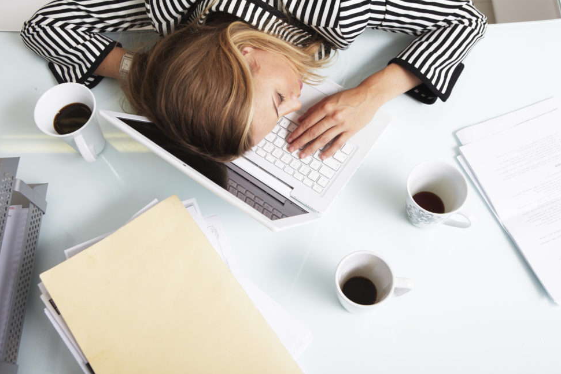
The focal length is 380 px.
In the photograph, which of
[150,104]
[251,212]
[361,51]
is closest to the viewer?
[251,212]

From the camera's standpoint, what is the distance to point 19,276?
27.9 inches

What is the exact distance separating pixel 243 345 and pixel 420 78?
0.66 metres

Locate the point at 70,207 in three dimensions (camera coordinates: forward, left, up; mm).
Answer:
(810, 448, -43)

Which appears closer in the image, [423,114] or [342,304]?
[342,304]

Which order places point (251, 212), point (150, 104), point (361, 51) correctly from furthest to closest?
1. point (361, 51)
2. point (150, 104)
3. point (251, 212)

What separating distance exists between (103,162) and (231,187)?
13.4 inches

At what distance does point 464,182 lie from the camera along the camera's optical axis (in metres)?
0.67

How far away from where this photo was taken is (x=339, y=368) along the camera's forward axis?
2.25 ft

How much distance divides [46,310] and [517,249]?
876 mm

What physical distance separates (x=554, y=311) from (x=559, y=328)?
3 centimetres

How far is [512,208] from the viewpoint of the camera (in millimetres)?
755

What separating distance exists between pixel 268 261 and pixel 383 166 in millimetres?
319

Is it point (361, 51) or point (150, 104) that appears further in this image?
point (361, 51)

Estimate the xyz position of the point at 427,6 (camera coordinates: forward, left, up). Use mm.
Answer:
(841, -330, 406)

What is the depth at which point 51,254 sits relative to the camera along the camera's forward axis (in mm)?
775

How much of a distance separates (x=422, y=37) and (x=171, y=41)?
573mm

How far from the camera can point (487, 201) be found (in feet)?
2.50

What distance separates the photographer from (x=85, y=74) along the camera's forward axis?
2.90 ft

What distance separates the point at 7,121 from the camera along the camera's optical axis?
0.88 meters

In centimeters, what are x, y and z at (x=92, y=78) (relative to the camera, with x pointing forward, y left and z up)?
(90, 45, 26)

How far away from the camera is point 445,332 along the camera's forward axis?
0.70 metres

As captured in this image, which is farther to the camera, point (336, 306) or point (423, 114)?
point (423, 114)
